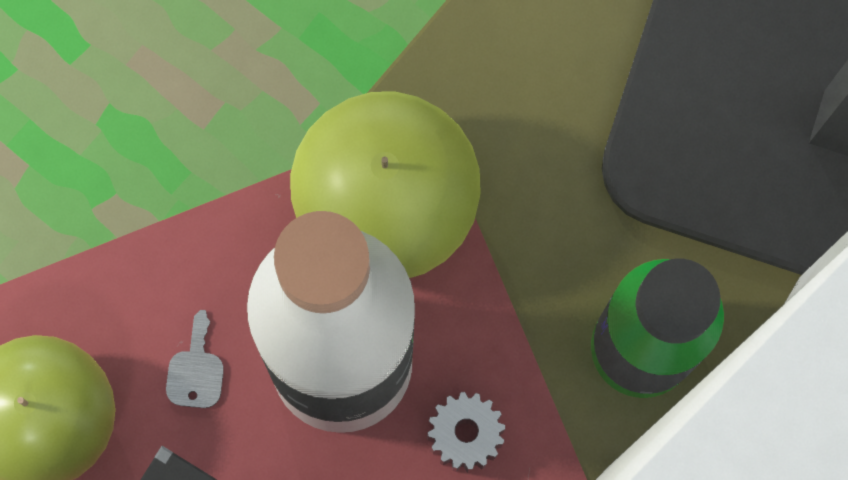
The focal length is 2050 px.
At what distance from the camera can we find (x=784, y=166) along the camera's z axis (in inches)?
34.64

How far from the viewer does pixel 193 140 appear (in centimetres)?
153.6

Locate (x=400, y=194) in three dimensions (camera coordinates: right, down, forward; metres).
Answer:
(-0.009, -0.018, 0.811)

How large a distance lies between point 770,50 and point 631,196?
0.09 m

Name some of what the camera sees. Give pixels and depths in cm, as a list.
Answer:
- bottle (657,327): 75.4 cm

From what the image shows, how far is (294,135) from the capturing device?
5.044 ft

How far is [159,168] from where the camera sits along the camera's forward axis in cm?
153.1

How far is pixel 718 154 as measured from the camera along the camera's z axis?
0.88 metres

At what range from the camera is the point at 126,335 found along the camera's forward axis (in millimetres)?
870

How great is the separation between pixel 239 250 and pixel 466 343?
0.10 meters

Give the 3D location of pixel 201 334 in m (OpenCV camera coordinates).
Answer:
(-0.094, 0.040, 0.868)

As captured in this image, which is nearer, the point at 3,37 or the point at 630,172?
the point at 630,172

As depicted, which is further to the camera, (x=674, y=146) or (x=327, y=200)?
(x=674, y=146)

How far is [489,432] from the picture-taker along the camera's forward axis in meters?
0.85

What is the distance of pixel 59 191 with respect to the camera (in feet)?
5.01

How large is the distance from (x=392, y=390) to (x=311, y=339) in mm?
110

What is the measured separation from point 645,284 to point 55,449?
0.24m

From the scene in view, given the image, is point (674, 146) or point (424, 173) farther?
point (674, 146)
